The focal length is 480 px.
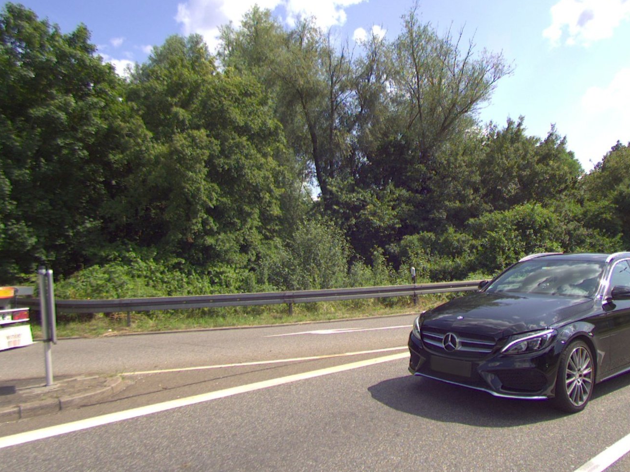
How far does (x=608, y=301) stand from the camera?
5.01m

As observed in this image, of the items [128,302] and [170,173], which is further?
[170,173]

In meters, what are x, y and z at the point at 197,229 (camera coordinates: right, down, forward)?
(-4.71, -0.24, 19.77)

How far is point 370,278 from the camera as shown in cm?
1861

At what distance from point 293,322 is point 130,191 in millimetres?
9659

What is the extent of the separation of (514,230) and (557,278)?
19.1 metres

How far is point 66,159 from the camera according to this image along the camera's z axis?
18.4 meters

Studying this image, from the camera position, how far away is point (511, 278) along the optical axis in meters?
6.11

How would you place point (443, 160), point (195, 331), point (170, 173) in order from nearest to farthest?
1. point (195, 331)
2. point (170, 173)
3. point (443, 160)

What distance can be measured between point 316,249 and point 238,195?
727 centimetres

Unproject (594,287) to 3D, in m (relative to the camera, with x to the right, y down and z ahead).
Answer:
(3.53, 0.62, 5.84)

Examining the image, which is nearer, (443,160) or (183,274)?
(183,274)

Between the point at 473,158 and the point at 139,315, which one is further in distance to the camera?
the point at 473,158

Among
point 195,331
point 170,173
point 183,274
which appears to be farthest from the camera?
point 183,274

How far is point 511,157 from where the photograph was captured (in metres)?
27.3

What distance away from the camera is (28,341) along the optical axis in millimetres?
10102

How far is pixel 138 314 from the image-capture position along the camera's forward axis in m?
13.1

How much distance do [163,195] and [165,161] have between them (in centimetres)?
330

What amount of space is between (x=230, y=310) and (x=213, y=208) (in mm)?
10219

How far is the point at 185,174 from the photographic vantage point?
18541 millimetres

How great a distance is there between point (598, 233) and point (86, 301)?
2553 centimetres

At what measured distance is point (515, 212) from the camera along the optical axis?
77.3 ft

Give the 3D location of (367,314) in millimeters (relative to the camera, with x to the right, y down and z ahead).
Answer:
(1460, 2066, 13091)
